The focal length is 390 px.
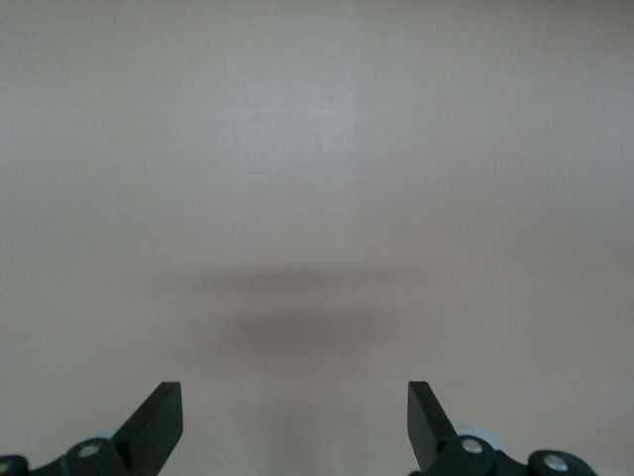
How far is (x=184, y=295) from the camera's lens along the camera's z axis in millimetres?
598

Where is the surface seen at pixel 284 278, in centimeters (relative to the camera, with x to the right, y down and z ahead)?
(-5.5, 5.6, 60.0)

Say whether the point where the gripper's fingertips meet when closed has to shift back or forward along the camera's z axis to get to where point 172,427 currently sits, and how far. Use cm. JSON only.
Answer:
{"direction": "back", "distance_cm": 2.2}

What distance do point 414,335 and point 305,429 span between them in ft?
0.792

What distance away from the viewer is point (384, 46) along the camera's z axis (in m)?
0.554

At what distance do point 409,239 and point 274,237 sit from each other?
8.22 inches

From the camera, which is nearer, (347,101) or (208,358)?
(347,101)

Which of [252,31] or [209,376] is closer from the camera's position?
[252,31]

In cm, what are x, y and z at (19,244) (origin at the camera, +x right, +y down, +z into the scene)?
(-45.5, 0.3, 57.6)

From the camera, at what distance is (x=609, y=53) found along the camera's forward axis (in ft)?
1.862

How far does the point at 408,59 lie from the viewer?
558 mm

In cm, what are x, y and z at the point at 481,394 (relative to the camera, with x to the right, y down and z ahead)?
(27.3, 25.6, 64.3)

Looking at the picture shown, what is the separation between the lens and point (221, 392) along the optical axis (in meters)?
0.624

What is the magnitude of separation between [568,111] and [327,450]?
665mm

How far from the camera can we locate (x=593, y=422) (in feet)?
2.165

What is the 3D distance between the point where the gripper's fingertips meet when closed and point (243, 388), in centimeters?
50.6

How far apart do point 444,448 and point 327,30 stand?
570 millimetres

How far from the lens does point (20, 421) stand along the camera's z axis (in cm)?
61.8

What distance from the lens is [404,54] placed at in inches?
21.93

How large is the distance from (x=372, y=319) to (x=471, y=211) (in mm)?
229

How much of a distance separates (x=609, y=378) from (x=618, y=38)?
0.542 m

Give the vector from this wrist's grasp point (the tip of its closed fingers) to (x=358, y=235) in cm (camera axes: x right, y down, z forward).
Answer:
(6.9, -7.3, 43.0)

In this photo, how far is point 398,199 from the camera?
0.589 meters

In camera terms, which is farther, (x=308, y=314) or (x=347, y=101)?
(x=308, y=314)

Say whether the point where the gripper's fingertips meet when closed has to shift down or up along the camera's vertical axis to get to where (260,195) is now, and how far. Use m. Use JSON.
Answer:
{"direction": "up", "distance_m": 0.132}
